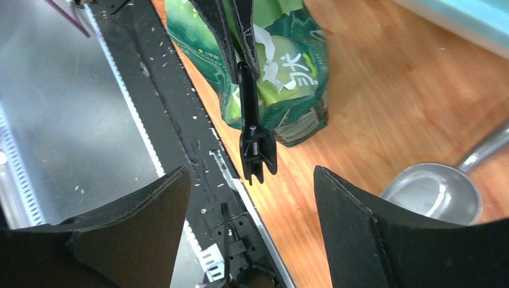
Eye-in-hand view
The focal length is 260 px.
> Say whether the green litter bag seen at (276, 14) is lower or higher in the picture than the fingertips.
The green litter bag seen at (276, 14) is higher in the picture.
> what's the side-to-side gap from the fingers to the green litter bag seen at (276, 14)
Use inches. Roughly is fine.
1 inch to the right.
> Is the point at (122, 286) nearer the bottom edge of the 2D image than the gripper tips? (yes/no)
Yes.
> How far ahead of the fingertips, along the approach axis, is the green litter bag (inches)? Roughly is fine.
6 inches.
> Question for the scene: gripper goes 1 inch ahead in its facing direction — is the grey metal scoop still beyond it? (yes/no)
Yes.
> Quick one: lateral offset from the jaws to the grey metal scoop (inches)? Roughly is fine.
8 inches to the right.
